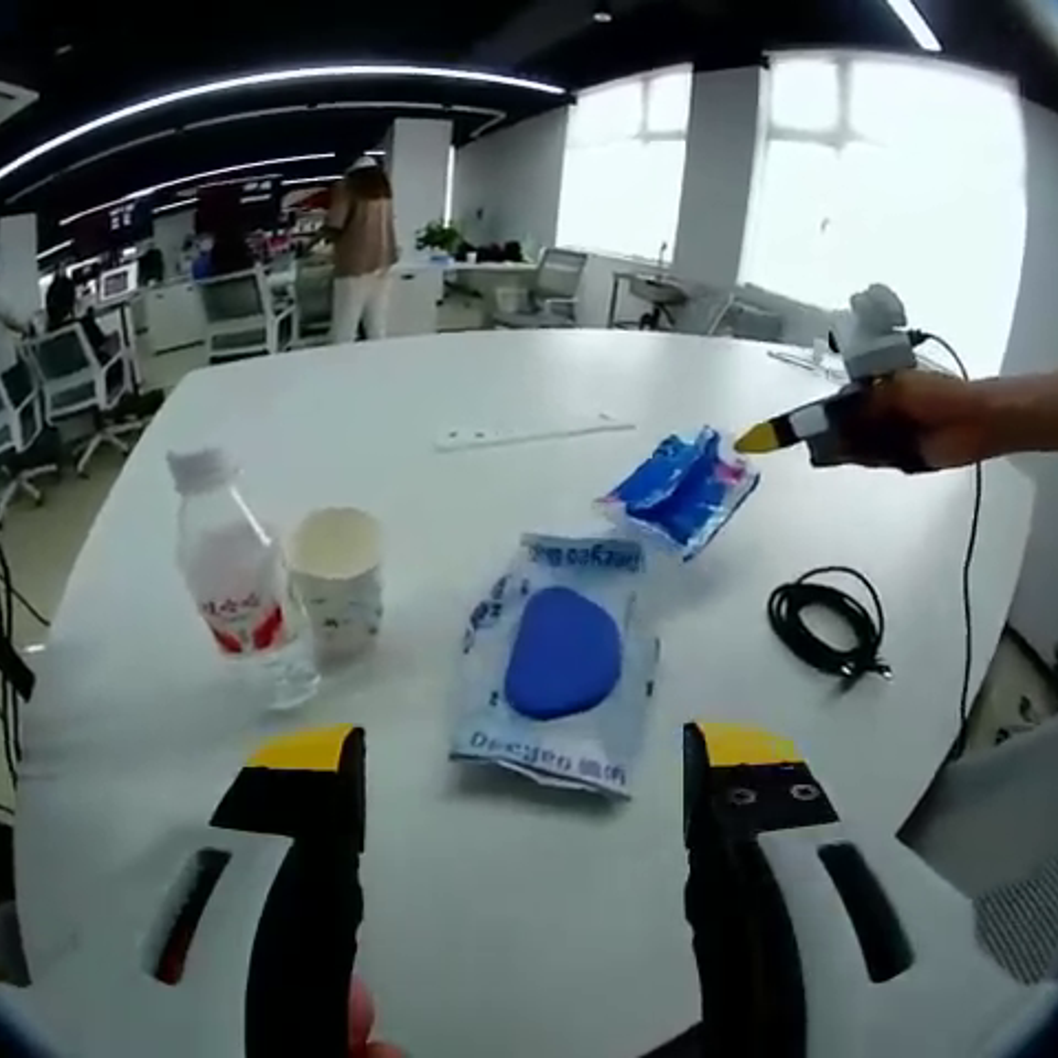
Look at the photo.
[request] If a person carried the blue tissue pack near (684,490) to the blue-and-white packet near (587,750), would they be moving it farther from the camera or closer to the camera?
[reply] Closer.
[request] left or right: which way does the blue tissue pack go to reach the white paper cup?
[reply] Left.
[request] Using the wrist camera's axes, express the position of the blue-and-white packet near (587,750) relative to the white paper cup near (338,578) as left/right, up/down and forward/back distances. (Unit: centimeters)
[reply] Right: 13.9 centimetres, down: 9.7 centimetres, back: 0.4 centimetres.
